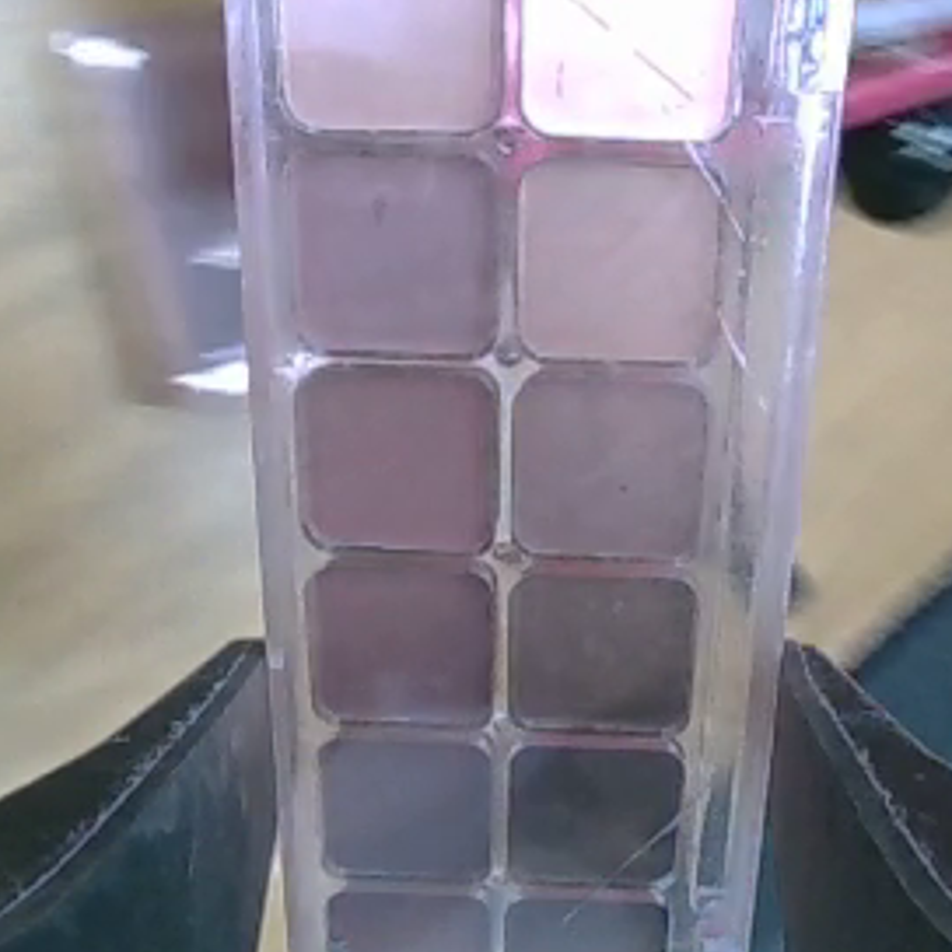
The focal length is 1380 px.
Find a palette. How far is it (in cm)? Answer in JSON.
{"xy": [533, 103], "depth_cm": 11.8}
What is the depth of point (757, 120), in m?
0.118
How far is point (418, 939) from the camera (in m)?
0.146
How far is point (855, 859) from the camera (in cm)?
9.6
